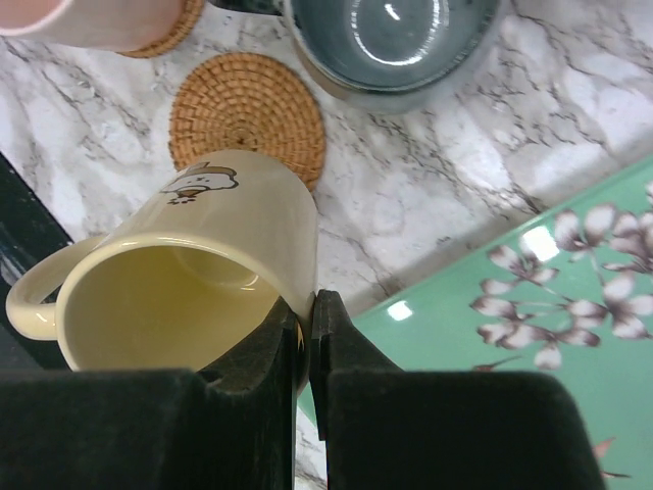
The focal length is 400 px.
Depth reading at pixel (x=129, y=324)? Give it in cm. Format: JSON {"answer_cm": 15.5}
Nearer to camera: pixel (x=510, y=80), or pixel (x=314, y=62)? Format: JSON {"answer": "pixel (x=314, y=62)"}
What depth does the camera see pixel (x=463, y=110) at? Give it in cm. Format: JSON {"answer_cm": 23.6}
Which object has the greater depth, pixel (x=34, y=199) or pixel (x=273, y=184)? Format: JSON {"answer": "pixel (x=34, y=199)"}
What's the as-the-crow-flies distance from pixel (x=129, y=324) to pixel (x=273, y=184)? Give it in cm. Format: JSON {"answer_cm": 7.9}
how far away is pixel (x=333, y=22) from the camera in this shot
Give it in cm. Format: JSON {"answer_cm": 21.0}
